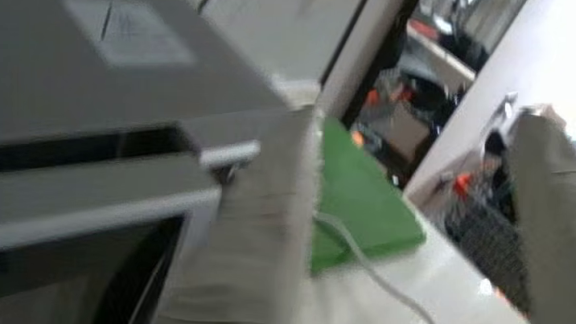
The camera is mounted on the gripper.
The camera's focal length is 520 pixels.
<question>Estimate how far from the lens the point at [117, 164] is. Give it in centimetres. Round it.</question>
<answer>27cm.</answer>
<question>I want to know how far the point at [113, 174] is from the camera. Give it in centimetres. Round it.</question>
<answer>27cm.</answer>
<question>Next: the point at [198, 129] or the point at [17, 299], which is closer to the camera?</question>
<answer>The point at [17, 299].</answer>
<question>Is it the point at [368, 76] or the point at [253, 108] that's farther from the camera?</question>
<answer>The point at [368, 76].</answer>
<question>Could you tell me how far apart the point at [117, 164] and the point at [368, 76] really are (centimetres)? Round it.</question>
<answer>75cm.</answer>
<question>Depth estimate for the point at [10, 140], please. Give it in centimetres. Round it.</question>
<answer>26cm.</answer>
